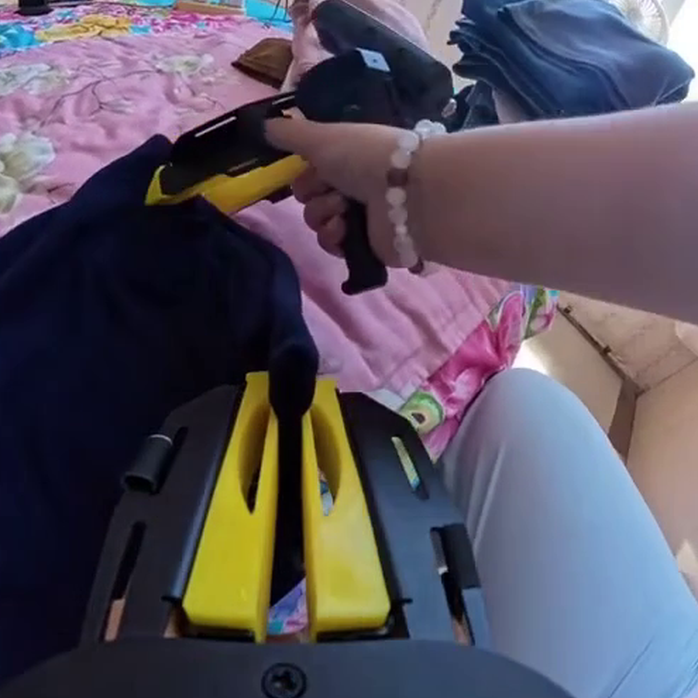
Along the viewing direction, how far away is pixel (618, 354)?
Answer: From where the picture was taken, pixel (618, 354) is about 148.1 centimeters away.
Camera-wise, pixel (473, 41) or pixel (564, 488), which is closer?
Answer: When pixel (473, 41) and pixel (564, 488) are compared by distance to the camera, the closer is pixel (564, 488).
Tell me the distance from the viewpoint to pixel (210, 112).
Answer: The camera sees pixel (210, 112) at a depth of 43.7 centimeters.
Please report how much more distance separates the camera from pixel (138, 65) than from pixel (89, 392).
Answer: The depth offset of pixel (138, 65) relative to pixel (89, 392) is 26.5 centimeters.
